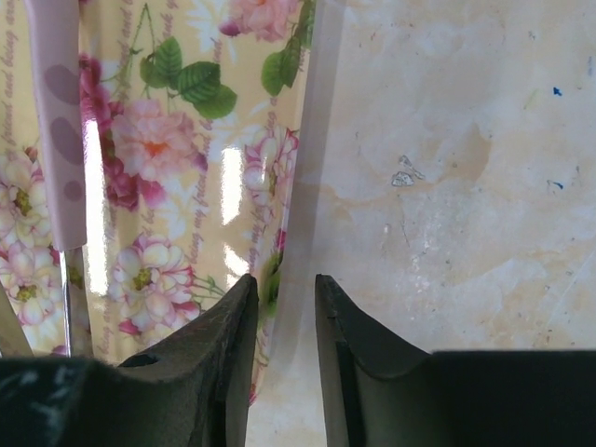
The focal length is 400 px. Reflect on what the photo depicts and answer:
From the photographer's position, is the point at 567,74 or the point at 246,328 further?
the point at 567,74

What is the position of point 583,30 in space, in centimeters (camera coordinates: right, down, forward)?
(10.2, -6.9, 14.3)

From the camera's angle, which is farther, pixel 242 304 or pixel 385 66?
pixel 385 66

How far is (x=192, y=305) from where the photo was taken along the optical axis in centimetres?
16.4

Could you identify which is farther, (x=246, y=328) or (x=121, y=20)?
(x=121, y=20)

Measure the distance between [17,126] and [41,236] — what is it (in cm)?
4.4

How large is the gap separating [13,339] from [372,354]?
142 millimetres

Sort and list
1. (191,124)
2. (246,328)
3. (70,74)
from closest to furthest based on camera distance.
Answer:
1. (246,328)
2. (70,74)
3. (191,124)

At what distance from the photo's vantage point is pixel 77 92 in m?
0.136

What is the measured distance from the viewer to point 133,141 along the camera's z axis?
15.3 cm

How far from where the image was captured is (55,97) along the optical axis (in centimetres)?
12.8

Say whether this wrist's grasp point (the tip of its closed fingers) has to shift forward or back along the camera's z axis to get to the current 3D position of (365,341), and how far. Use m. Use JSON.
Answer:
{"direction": "back", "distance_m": 0.064}

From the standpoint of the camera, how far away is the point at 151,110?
15.1 cm

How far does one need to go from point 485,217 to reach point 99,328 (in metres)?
0.164

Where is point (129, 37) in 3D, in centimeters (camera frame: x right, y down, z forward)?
(-6.2, -6.8, 14.7)

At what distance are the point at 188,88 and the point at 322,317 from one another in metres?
0.097

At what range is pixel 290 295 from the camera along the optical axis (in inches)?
6.49

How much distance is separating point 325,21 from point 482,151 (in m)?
0.076

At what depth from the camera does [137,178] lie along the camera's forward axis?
0.156m

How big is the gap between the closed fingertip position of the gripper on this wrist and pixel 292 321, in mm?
26

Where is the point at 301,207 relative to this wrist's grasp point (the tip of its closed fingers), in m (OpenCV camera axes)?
(0.005, -0.028, 0.010)

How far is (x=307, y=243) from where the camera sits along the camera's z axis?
0.528ft

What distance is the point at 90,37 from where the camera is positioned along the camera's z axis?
148 millimetres

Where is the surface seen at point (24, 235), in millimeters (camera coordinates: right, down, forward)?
(-111, 5, 162)

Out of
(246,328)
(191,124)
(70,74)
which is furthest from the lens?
(191,124)

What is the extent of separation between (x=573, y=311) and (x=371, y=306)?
0.265ft

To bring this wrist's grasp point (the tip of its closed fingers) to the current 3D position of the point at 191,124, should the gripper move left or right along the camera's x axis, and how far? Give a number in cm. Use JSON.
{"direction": "left", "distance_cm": 3.7}
